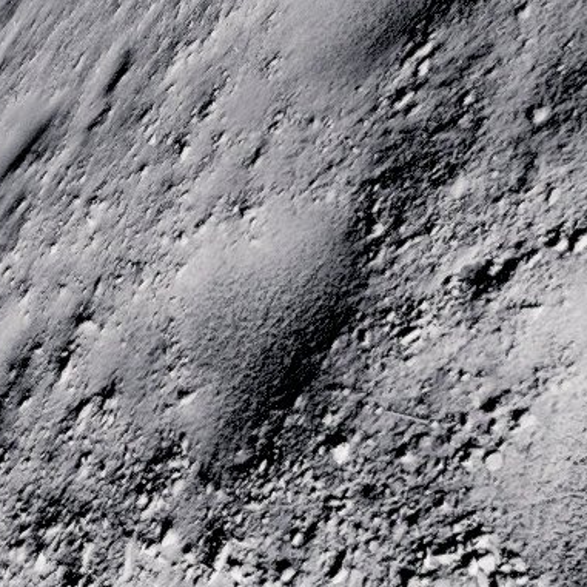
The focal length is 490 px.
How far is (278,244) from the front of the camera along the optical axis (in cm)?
193

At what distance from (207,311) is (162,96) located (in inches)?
68.6

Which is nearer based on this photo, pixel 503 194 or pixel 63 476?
pixel 503 194

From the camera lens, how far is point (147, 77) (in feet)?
10.9

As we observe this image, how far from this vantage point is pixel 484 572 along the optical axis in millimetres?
1160

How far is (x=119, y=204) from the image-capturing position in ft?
9.34

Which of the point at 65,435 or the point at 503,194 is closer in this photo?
the point at 503,194

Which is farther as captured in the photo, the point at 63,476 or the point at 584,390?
the point at 63,476

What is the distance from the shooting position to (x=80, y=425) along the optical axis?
225cm

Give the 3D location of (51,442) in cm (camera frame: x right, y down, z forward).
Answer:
(-120, 74, 234)

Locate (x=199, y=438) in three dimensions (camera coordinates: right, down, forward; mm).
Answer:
(-353, 534, 1791)

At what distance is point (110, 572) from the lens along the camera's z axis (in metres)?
1.80

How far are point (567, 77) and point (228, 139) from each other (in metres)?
1.45

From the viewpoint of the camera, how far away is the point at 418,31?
193 centimetres

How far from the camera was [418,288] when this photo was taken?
1515 millimetres

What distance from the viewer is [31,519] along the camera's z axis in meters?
2.20

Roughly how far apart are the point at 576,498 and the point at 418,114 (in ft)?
4.14

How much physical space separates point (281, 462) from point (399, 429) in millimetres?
406

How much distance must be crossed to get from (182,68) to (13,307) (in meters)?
1.95

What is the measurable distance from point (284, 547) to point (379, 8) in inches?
82.5

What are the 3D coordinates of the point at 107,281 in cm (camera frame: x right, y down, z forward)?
(-102, -7, 260)

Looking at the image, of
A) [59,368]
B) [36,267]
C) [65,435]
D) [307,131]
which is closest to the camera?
[307,131]

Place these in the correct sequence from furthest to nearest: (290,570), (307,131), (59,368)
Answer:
(59,368)
(307,131)
(290,570)
